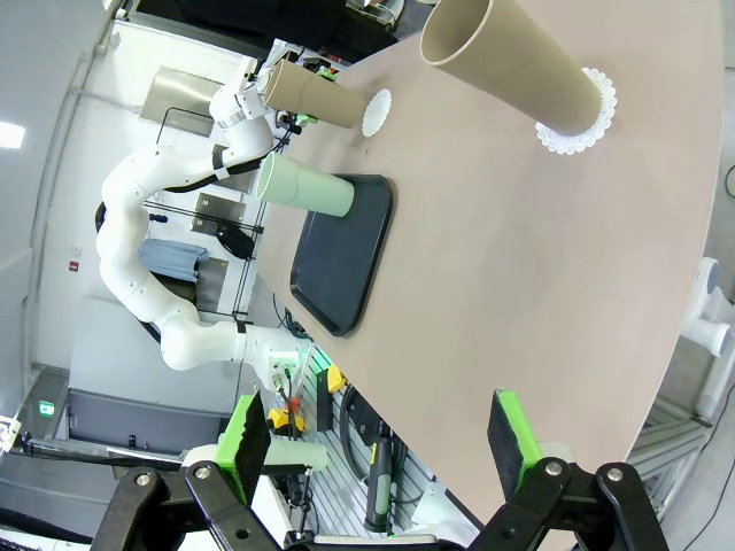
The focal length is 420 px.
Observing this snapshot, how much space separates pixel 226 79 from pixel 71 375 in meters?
3.74

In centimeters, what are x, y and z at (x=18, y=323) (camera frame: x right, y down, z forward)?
(-339.4, 34.2, 297.9)

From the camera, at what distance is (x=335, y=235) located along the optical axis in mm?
753

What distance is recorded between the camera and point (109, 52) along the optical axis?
125.80 inches

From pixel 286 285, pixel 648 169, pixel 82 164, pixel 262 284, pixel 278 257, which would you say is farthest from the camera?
pixel 262 284

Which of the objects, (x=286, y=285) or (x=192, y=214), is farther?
(x=192, y=214)

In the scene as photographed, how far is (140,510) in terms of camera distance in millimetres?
77

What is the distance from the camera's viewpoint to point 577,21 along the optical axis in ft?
1.13

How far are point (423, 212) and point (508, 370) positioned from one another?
0.822 ft

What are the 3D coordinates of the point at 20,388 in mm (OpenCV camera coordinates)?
(-3611, 1041, 3099)

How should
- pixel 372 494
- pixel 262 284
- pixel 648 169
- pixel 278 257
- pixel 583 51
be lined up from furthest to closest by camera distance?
pixel 262 284, pixel 278 257, pixel 372 494, pixel 583 51, pixel 648 169

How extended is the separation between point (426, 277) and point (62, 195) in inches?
174.30

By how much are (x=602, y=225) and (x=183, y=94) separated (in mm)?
4462

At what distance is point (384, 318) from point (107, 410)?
192.50 inches

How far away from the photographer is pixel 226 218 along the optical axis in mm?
4264

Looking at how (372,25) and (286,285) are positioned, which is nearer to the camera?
(286,285)

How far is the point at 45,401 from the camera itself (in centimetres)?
341.1

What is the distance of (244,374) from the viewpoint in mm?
4791

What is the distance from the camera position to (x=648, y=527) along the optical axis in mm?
70

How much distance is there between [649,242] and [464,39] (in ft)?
0.75

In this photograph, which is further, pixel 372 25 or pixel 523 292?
pixel 372 25

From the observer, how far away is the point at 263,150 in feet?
2.85

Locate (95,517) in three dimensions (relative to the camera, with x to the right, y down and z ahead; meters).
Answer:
(-2.245, 1.880, 2.498)
